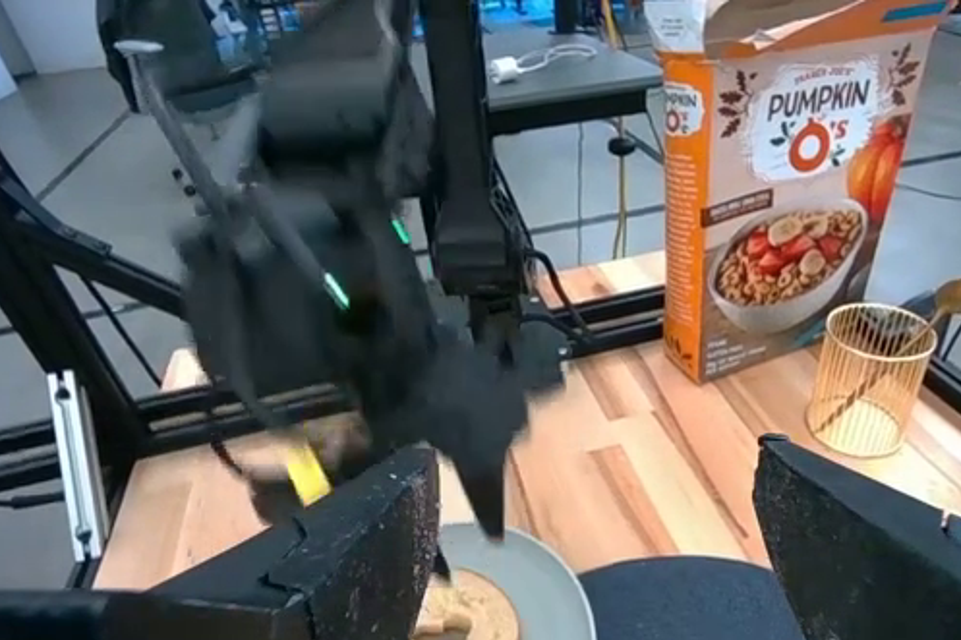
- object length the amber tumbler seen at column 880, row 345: 12.6 centimeters.
